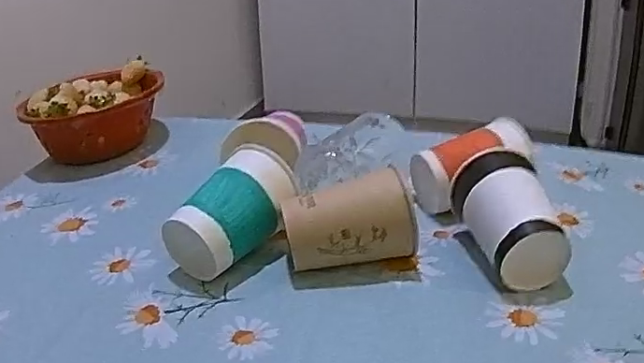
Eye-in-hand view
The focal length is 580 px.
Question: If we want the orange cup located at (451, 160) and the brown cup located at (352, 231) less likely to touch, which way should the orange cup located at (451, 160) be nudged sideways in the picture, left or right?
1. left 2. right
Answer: 2

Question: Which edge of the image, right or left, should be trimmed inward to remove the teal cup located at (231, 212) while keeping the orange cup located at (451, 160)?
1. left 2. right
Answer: 1

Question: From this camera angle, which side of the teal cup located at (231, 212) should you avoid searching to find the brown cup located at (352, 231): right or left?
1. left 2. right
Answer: 1

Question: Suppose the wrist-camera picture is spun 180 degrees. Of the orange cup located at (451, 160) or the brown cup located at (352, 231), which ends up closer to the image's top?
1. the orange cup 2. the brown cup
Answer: 2

